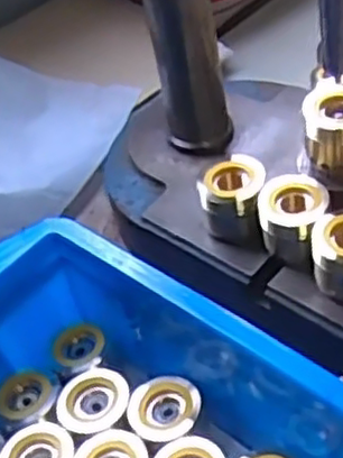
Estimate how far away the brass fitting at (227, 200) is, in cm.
45.7
